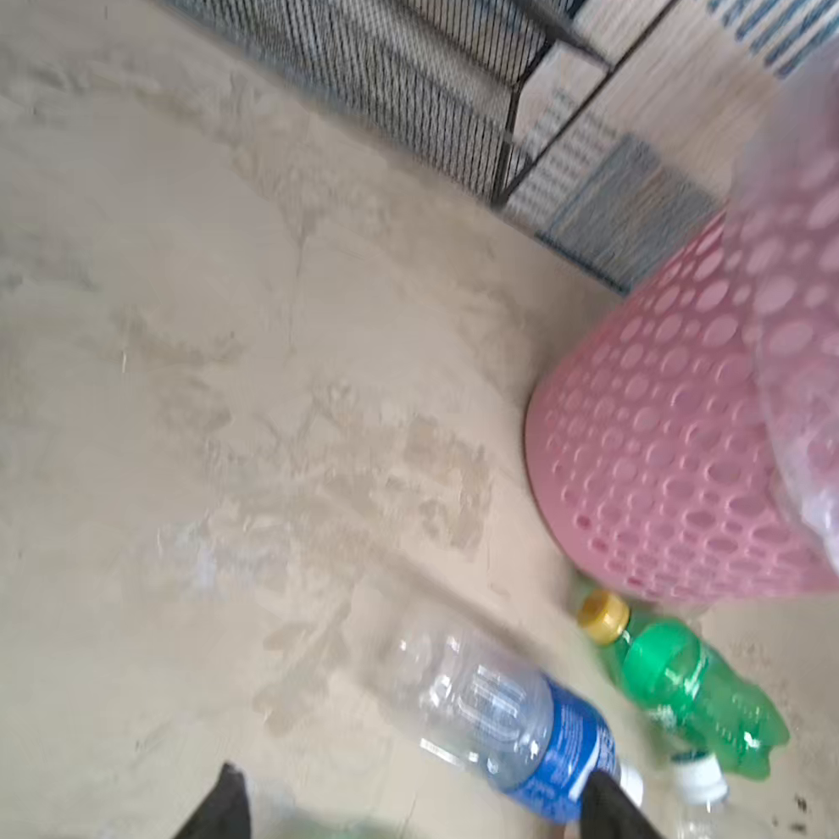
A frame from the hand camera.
Hey, how would you shift the green bottle at pixel 675,675 so it ends up where the blue label at pixel 578,753 is? Use the camera's left/right, up/down and forward/back. -> Left by 0.079 m / down by 0.014 m / back by 0.067 m.
Quick check: is the green bottle too wide for fingers that open to 0.12 m? Return a boolean. -> False
